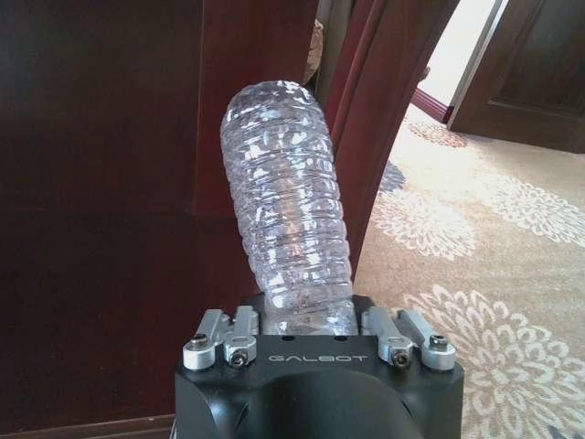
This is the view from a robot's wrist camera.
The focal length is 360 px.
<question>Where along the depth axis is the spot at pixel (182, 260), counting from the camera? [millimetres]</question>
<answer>676 mm</answer>
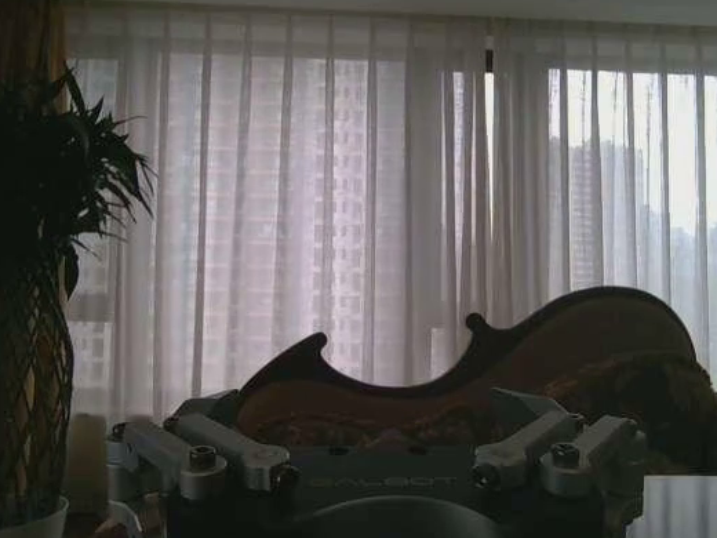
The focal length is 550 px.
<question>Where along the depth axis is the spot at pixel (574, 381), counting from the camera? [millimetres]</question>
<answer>1700 mm</answer>
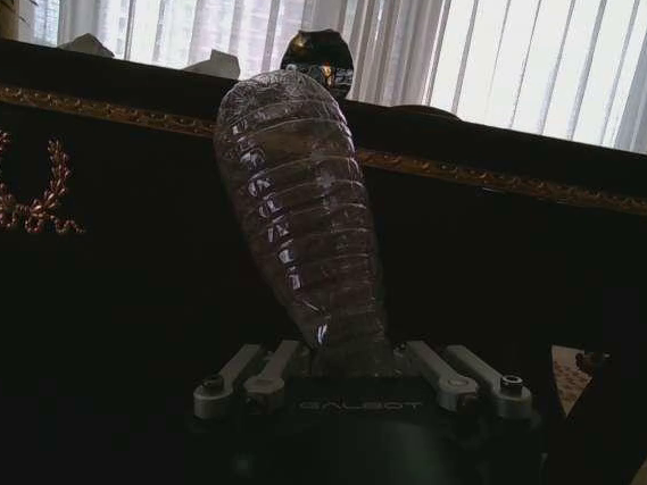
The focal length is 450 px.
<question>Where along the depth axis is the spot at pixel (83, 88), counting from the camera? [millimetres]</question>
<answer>317 mm</answer>
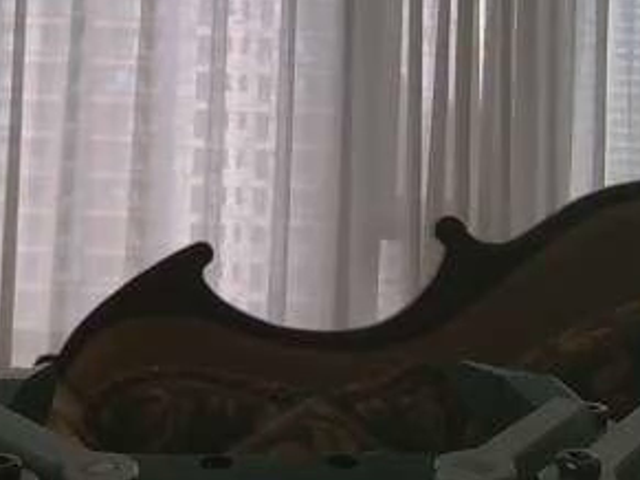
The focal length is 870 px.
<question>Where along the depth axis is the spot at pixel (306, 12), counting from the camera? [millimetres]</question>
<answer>2437 mm</answer>
